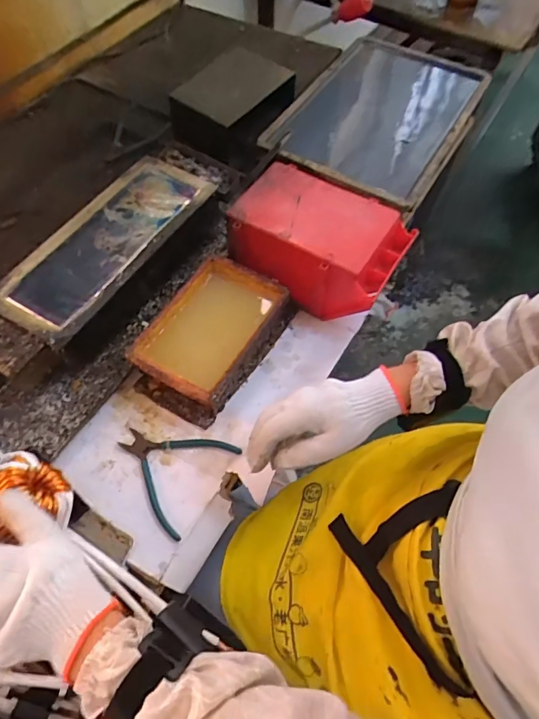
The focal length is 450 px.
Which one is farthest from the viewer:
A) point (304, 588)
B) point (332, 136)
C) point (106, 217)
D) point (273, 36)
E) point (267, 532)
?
point (332, 136)

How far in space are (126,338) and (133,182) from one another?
0.801 feet

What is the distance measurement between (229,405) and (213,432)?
4.5cm

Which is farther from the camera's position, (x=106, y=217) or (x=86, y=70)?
(x=86, y=70)

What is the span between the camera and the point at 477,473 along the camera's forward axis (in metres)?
0.31

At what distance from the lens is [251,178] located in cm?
78.8

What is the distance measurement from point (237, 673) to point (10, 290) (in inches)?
20.84

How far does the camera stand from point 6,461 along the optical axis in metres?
0.46

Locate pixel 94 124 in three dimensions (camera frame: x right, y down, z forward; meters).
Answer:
(-0.345, -0.465, 0.884)

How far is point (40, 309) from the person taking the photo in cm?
56.9

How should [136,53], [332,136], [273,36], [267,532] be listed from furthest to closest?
1. [332,136]
2. [273,36]
3. [136,53]
4. [267,532]

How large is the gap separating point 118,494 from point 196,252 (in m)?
0.41

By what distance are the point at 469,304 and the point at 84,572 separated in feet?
5.91

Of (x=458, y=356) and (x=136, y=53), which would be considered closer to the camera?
(x=458, y=356)

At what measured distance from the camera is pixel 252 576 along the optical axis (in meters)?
0.56

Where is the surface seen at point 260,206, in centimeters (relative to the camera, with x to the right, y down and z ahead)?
(-1.3, -21.7, 63.6)

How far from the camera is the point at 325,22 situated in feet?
4.81

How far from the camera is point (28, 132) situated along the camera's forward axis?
0.88 metres

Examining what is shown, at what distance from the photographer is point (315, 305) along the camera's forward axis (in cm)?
64.4

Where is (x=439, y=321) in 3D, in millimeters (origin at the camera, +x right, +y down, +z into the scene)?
(673, -148, 1773)

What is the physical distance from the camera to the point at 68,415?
587 millimetres

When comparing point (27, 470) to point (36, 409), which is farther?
point (36, 409)

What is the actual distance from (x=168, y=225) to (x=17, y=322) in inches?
9.62
